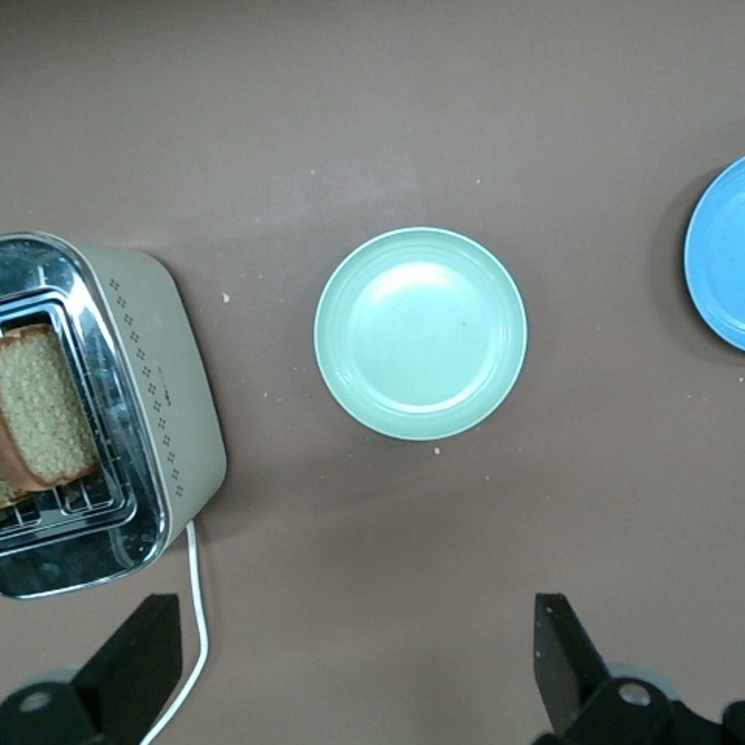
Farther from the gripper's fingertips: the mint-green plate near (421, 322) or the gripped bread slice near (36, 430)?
mint-green plate
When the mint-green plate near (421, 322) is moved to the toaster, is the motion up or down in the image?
down
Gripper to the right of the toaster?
yes
